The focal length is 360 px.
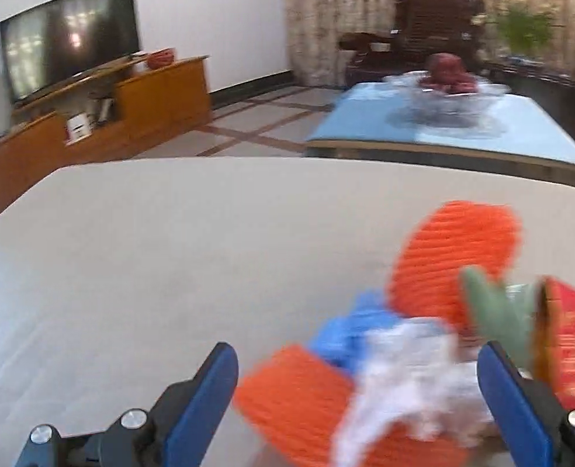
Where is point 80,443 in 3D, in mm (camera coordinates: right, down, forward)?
(-55, 49, 67)

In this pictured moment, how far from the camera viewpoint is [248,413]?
179 millimetres

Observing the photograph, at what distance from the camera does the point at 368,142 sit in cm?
64.2

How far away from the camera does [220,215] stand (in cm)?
48.0

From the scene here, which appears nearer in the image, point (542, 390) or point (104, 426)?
point (542, 390)

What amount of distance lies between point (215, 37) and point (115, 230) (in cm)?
316.5

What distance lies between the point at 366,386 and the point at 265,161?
49.2 cm

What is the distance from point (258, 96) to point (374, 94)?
282.1cm

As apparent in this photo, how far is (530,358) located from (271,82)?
391.9cm

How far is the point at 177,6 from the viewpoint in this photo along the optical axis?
262.3 centimetres

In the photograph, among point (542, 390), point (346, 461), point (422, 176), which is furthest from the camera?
point (422, 176)

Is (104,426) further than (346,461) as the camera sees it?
Yes

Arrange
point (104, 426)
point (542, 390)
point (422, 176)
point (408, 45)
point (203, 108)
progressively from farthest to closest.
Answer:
point (203, 108) > point (408, 45) > point (422, 176) > point (104, 426) > point (542, 390)

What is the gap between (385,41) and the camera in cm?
245.0

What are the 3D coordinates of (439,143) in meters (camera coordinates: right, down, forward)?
(0.269, -0.168, 0.594)

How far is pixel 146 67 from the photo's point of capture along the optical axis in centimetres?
254.6

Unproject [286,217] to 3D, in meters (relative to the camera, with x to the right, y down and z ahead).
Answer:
(-0.001, -0.020, 0.449)

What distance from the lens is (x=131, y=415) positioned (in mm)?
73

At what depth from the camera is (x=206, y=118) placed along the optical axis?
2.92 meters

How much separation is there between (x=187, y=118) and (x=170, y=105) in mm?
204

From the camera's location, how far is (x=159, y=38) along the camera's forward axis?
8.668 feet

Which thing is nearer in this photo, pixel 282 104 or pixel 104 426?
pixel 104 426

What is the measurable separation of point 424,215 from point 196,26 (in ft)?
10.66
